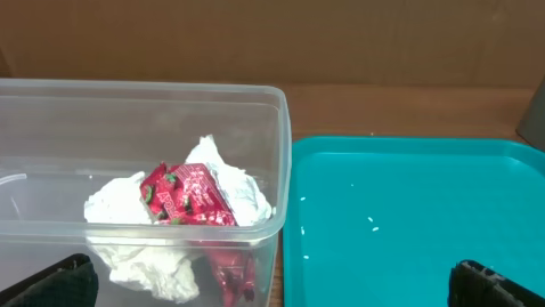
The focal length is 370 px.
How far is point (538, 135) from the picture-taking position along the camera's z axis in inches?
17.96

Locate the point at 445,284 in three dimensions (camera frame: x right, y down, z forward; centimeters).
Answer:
(13.2, 10.0, 28.2)

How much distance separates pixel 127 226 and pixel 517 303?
170 millimetres

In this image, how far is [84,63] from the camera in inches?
24.07

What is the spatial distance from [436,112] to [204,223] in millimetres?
401

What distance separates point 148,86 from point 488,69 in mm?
540

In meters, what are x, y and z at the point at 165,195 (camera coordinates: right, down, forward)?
(-0.086, 0.034, 0.299)

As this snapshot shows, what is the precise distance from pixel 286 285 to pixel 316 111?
1.007 ft

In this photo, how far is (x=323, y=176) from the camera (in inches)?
15.53

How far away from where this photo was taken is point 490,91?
59.3cm

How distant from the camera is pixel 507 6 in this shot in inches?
21.26

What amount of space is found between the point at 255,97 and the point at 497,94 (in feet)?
1.501

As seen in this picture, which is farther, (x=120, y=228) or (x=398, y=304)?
(x=398, y=304)

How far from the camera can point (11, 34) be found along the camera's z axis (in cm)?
58.7

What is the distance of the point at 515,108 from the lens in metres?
0.542

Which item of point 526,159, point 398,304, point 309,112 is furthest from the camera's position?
point 309,112

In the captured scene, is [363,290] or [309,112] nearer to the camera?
[363,290]

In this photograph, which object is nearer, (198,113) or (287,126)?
(287,126)

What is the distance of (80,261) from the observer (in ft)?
0.293

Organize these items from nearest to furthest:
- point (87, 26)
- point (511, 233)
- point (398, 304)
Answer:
1. point (398, 304)
2. point (511, 233)
3. point (87, 26)

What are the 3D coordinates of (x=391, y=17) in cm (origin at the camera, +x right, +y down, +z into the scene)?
(18.1, -20.7, 55.5)

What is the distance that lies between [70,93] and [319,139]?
26.3 centimetres

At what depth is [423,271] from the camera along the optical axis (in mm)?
293
